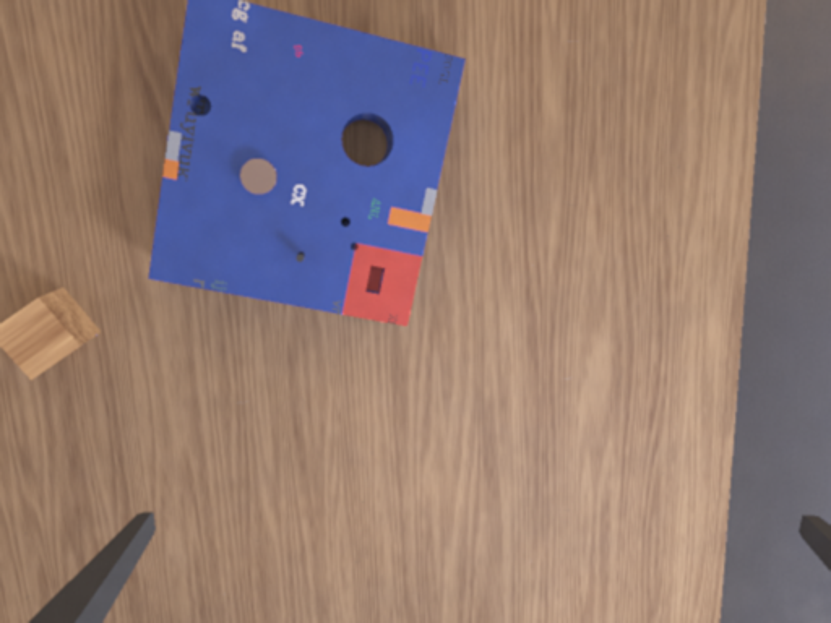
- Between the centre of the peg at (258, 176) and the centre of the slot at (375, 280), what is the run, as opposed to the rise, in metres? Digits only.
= 0.088
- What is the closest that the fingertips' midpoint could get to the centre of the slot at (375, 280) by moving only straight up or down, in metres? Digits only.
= 0.004
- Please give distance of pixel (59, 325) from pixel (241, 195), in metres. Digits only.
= 0.132
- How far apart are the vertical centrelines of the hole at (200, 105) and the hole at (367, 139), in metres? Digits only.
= 0.092
